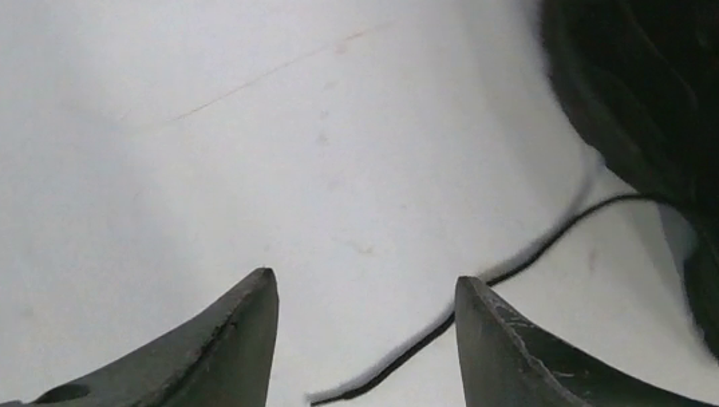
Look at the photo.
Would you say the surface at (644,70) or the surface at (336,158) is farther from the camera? the surface at (336,158)
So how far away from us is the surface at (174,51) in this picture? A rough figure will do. 293 millimetres
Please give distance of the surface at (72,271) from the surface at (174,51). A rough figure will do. 123 millimetres
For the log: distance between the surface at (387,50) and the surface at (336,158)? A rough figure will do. 62 millimetres
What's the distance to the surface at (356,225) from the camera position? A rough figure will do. 304 millimetres
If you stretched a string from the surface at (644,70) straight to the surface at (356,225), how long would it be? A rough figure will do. 154 millimetres
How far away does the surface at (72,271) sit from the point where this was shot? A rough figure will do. 293 millimetres
